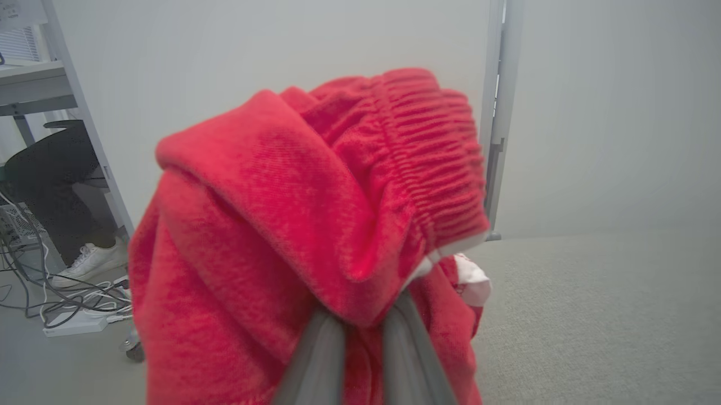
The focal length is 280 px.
[INFO] estimated 3D distance, point (115, 287) to point (522, 377) (millimeters): 1254
[INFO] point (230, 224) distance from lens (millimeters): 72
[INFO] shallower of point (363, 249) and point (115, 287): point (363, 249)
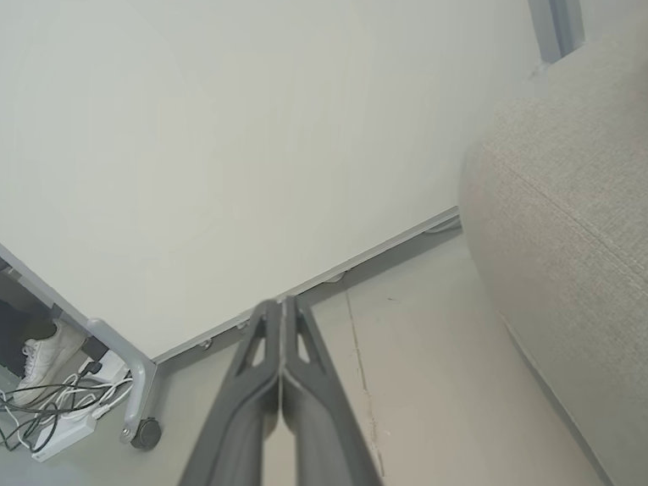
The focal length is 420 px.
[INFO] estimated 3D distance, point (119, 86) to point (410, 29) (millimeters): 429
[INFO] point (431, 210) distance from lens (millimeters): 759
